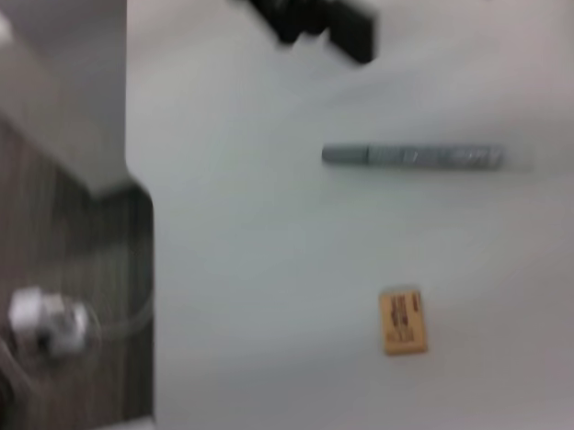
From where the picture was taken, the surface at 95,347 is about 138.5 cm away.
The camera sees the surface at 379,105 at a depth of 39.4 cm.
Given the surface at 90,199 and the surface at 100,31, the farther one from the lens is the surface at 90,199.
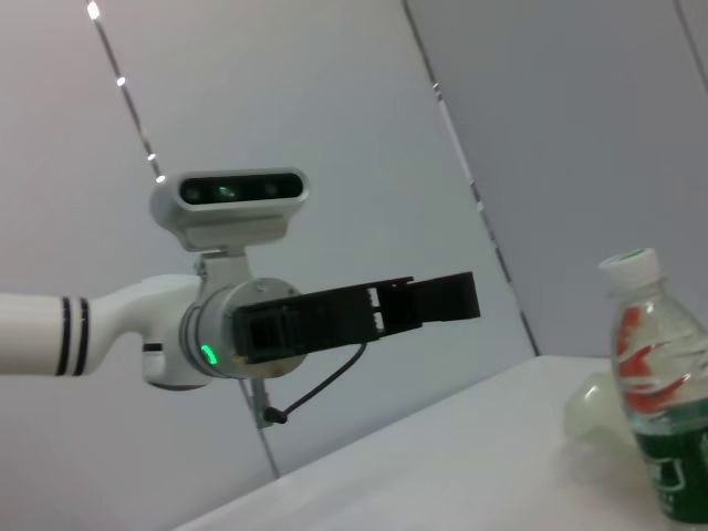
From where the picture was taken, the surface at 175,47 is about 86.5 cm away.
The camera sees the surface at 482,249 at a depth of 94.7 cm.
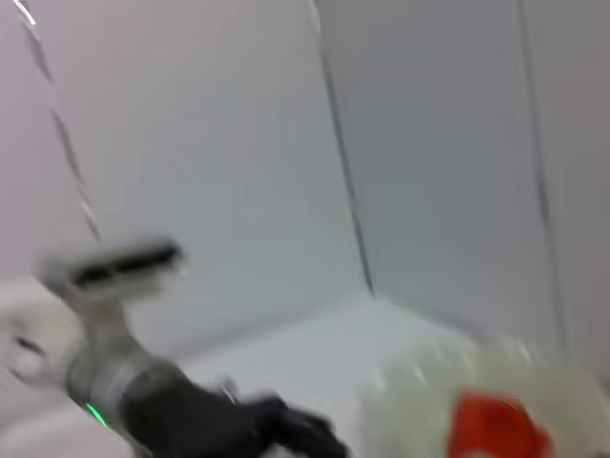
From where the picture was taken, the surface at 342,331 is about 83.2 cm away.
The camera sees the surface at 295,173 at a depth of 92.0 cm.
